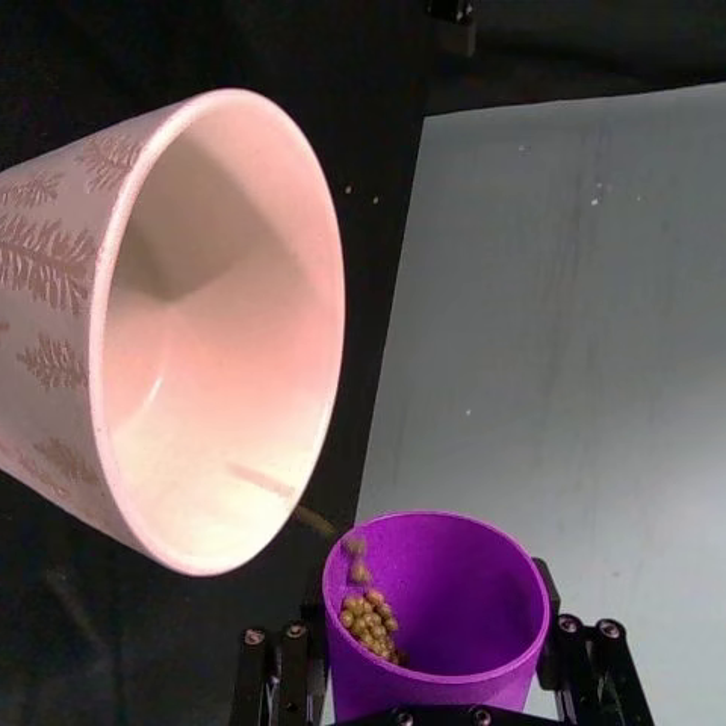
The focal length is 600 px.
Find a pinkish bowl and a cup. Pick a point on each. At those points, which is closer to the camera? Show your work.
Pinkish bowl: at (8, 289), depth ~ 12.8 cm
Cup: at (434, 598), depth ~ 16.4 cm
Compare the depths: 12.8 < 16.4
Closer: pinkish bowl
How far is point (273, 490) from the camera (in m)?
0.208
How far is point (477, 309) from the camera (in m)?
0.844
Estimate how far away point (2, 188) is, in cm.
15.0
